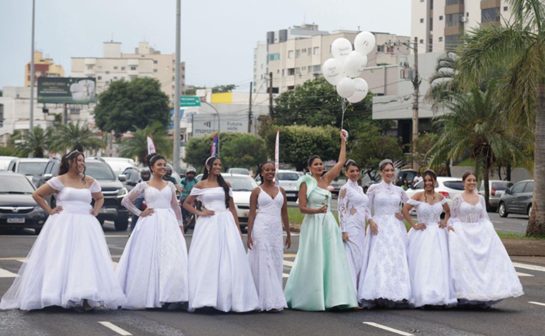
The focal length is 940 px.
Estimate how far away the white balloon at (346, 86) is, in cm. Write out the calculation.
Edge pixels: (345, 77), (345, 98)
True size ≈ 33.3 cm
Size in the image = 98 − 77 = 21 px
Depth = focal length × true size / size in the image = 940 × 33.3 / 21 = 1490.6 cm
